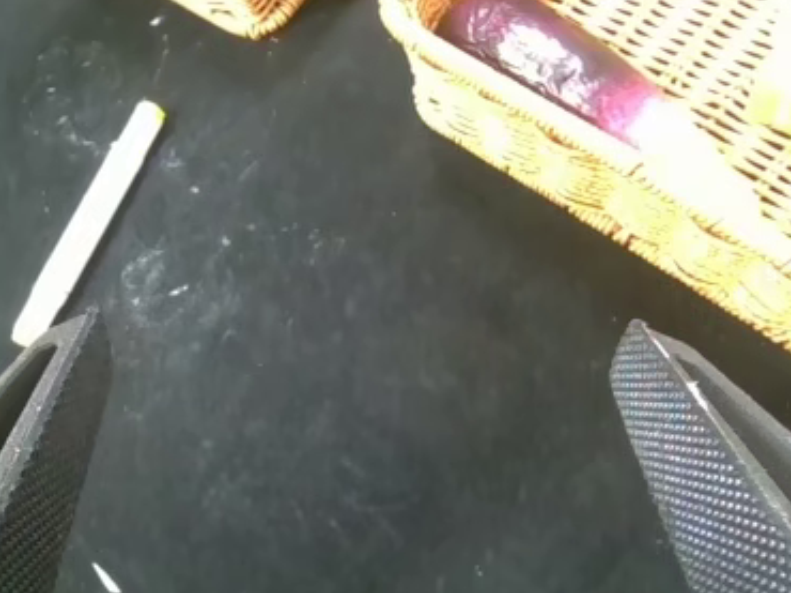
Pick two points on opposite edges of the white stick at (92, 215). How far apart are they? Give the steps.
Real span: about 15.4 cm
Edges: (21, 343), (155, 106)
Span in the image = sqrt((155 - 21)^2 + (343 - 106)^2) = 272 px
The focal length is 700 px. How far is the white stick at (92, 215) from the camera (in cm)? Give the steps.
Distance = focal length * real span / span in the image = 700 * 15.4 / 272 = 39.6 cm
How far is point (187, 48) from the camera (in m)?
0.406
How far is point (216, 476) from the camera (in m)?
0.334
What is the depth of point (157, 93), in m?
0.406
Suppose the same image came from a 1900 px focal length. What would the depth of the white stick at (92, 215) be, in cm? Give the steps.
Distance = focal length * real span / span in the image = 1900 * 15.4 / 272 = 107.6 cm
